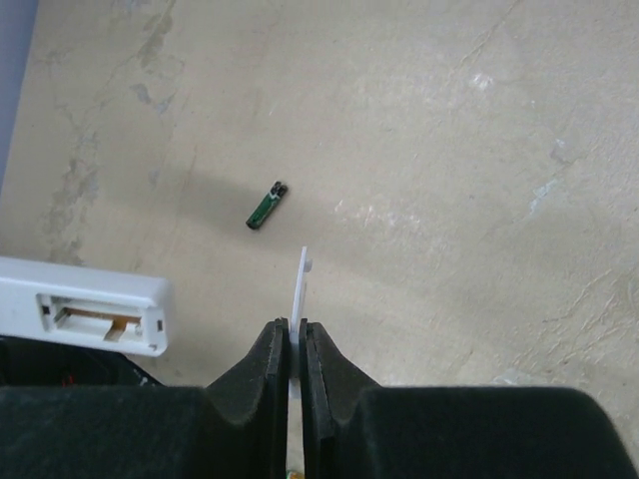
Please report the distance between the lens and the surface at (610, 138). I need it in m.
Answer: 0.227 m from the camera.
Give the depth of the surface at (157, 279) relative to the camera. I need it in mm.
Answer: About 202 mm from the camera.
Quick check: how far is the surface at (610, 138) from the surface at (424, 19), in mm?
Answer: About 135 mm, straight-line.
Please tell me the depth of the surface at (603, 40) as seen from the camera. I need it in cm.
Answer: Somewhere near 23.2 cm.
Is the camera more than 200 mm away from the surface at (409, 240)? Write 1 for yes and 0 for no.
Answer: 1
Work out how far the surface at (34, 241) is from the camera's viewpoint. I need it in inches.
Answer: Close to 21.2 in.
